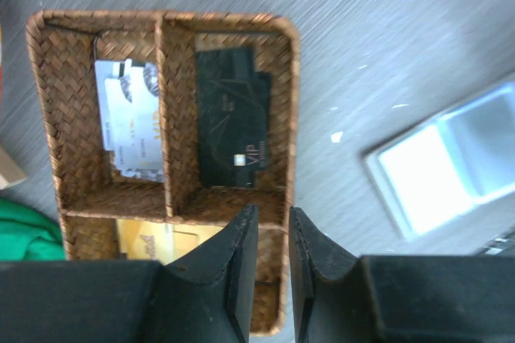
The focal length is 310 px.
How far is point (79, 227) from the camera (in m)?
0.276
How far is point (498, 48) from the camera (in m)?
0.268
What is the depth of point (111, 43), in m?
0.286
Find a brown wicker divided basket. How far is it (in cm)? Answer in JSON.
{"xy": [159, 37], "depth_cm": 20.8}
